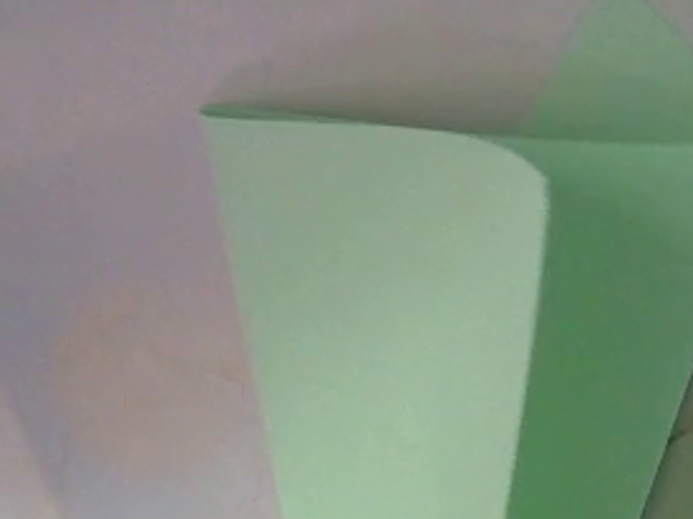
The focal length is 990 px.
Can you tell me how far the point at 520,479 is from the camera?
0.10m

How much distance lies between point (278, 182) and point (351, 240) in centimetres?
1.4

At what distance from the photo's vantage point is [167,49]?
13.6 cm

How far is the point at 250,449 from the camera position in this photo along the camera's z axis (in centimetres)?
15.8

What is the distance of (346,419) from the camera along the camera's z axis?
0.13 metres

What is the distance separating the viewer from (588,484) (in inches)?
3.71

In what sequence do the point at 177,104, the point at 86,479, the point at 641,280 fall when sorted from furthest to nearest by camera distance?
the point at 86,479
the point at 177,104
the point at 641,280

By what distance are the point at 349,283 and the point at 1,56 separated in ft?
0.31

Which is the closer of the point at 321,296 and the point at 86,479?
the point at 321,296

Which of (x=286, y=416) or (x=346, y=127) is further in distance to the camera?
(x=286, y=416)

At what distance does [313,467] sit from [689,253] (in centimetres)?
7.4

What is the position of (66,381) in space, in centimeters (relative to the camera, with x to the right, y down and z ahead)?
(-6.0, 2.7, 21.7)

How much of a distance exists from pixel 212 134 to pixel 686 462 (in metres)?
0.08

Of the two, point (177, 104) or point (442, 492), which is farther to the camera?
point (177, 104)

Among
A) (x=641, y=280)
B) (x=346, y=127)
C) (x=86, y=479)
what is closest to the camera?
(x=641, y=280)

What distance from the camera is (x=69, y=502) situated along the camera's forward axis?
0.816 feet

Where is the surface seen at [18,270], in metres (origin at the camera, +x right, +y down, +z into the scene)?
(-0.069, 0.003, 0.216)

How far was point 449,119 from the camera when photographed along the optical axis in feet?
0.32

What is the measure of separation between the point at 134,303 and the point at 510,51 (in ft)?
0.34

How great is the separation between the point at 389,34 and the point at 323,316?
1.50 inches

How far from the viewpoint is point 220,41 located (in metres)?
0.13

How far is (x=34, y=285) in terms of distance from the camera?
0.21 m

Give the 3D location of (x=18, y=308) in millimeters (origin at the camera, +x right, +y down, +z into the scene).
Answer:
(-72, 11, 224)
